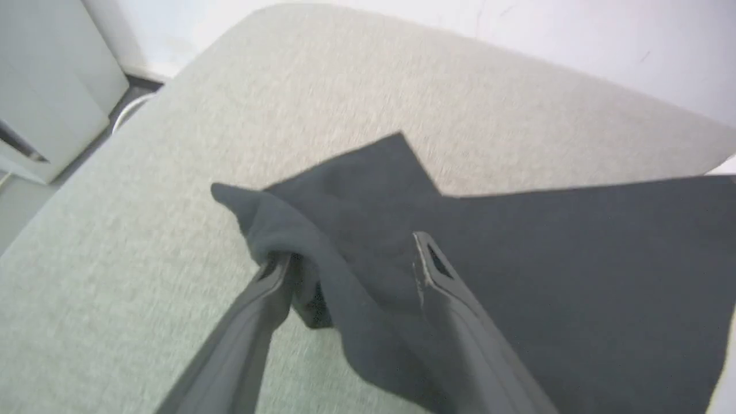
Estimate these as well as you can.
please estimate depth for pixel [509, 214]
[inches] 6.9 in
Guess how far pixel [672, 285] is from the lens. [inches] 6.0 in
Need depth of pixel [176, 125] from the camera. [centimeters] 21.3 cm
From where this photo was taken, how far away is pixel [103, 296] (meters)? 0.144 m
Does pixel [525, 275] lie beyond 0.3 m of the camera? no
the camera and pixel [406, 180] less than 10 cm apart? no
